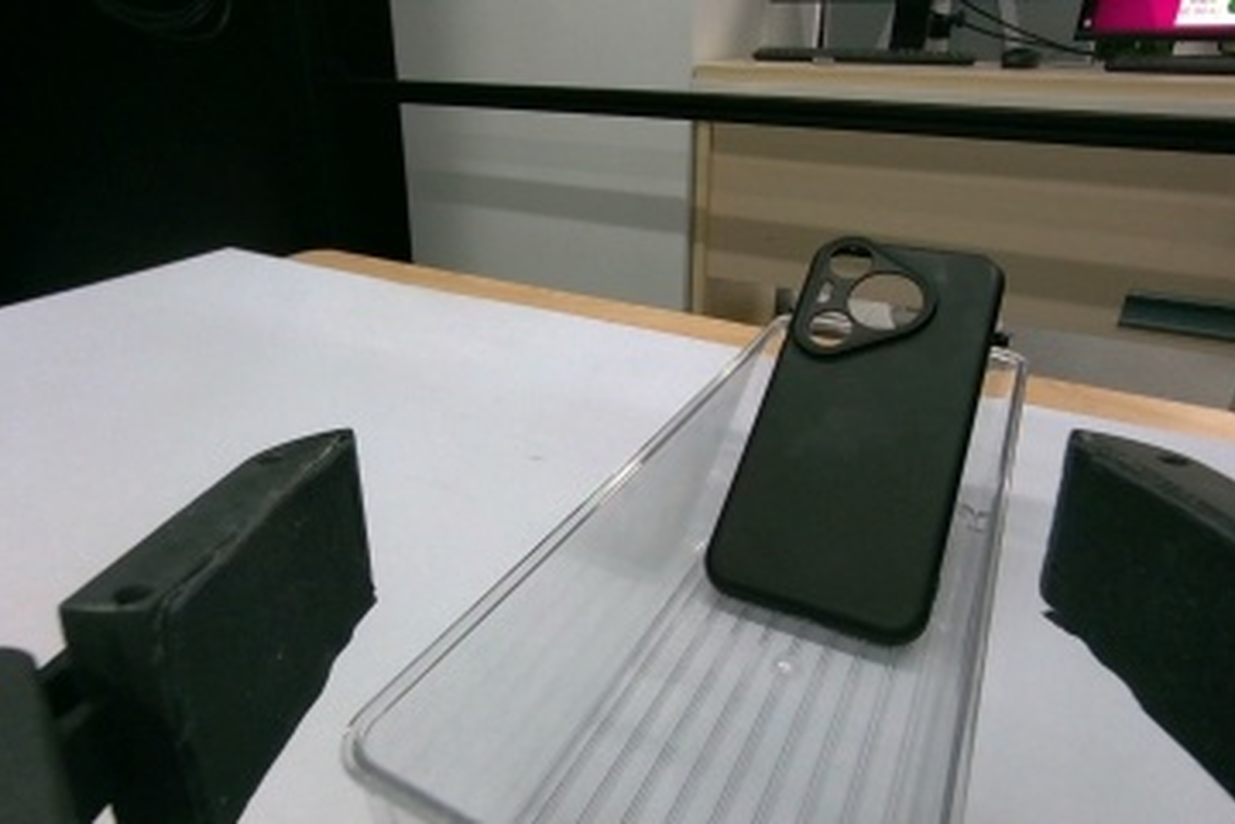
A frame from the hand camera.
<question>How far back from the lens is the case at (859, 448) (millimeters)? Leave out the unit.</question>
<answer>271</answer>
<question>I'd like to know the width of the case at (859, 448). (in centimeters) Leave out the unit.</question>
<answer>7.4</answer>
